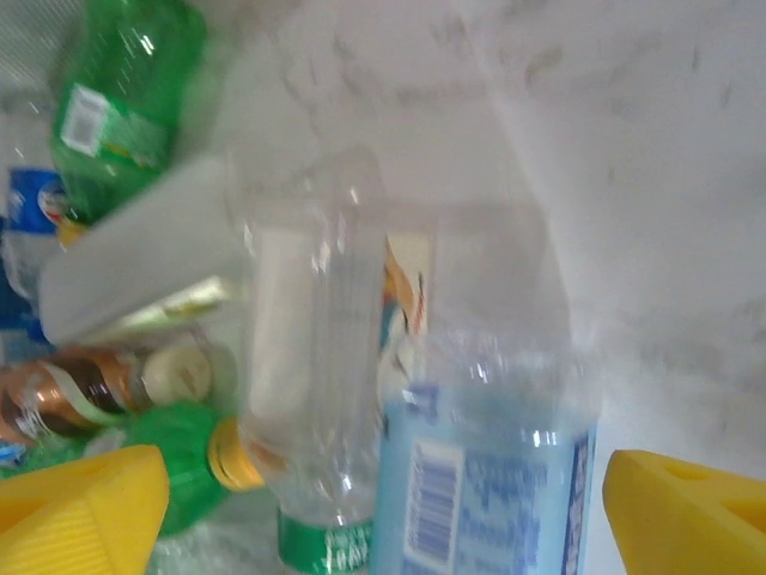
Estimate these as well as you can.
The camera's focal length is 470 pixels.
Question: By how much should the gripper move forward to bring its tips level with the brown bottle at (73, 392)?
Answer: 13.3 cm

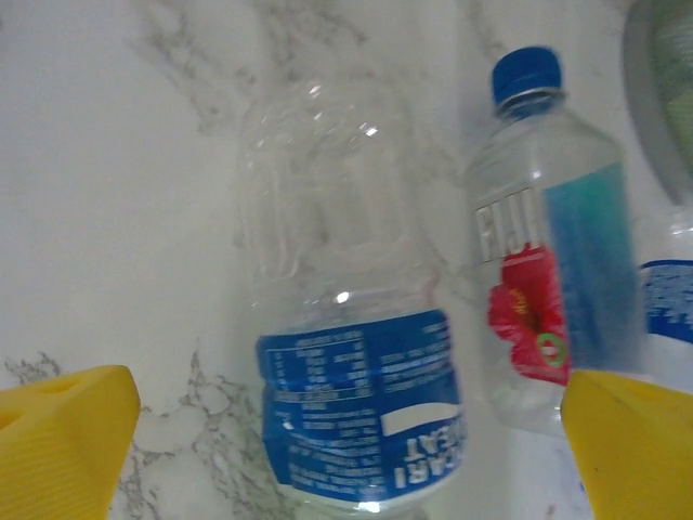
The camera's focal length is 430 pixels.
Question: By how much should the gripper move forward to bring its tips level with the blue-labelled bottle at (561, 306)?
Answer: 5.6 cm

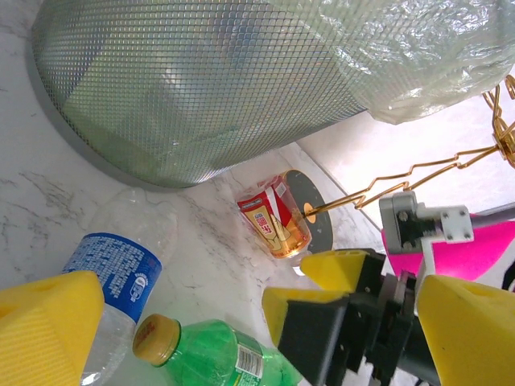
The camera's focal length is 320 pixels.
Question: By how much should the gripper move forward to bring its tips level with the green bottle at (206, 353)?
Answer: 6.7 cm

